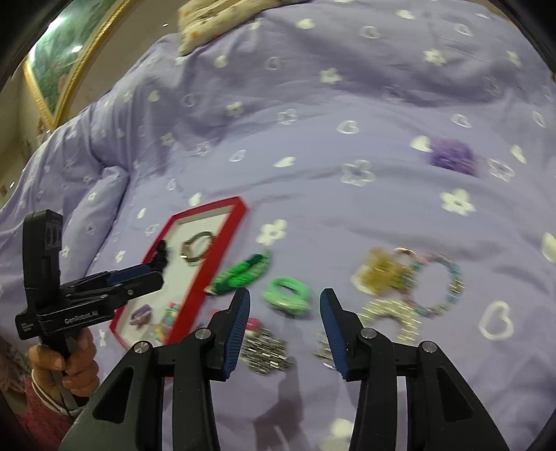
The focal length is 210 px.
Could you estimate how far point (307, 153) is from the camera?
362 millimetres

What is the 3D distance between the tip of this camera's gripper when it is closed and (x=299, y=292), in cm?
7.9

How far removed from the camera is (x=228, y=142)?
497mm

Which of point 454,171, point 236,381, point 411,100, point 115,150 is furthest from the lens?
point 115,150

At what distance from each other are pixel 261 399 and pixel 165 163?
0.666 metres

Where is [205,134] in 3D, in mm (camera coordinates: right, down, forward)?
(-212, -283, 508)

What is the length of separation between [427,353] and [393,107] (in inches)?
17.34

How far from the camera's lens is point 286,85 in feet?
1.346

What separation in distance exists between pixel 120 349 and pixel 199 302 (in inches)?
7.89

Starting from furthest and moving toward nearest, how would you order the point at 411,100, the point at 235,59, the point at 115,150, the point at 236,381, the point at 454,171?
the point at 115,150 → the point at 235,59 → the point at 411,100 → the point at 454,171 → the point at 236,381

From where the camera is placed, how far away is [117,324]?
0.953 ft

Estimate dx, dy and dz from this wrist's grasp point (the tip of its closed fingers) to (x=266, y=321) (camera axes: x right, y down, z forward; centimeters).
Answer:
(-1.8, 5.0, 8.1)

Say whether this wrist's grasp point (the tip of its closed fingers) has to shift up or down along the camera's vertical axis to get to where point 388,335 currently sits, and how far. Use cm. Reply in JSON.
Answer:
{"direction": "down", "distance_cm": 4.6}

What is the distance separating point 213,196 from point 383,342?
43.2 centimetres

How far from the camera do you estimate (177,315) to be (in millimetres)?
217

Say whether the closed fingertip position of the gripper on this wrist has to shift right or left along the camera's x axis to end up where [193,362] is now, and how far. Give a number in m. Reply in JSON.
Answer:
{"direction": "left", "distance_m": 0.033}

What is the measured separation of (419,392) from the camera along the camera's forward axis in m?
0.046

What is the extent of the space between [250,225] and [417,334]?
26.2 cm

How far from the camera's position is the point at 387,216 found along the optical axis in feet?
0.740

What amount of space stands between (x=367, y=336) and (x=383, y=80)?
0.465 metres

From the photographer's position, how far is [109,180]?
0.642m

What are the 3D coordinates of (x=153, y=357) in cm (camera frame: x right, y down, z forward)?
(-5.0, 4.6, 6.2)

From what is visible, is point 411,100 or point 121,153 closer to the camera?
point 411,100

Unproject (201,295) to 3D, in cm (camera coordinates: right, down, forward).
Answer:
(-10.5, 7.4, 25.4)

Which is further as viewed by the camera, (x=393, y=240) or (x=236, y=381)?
(x=393, y=240)

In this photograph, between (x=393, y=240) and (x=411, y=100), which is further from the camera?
(x=411, y=100)

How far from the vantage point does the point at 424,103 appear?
11.59 inches
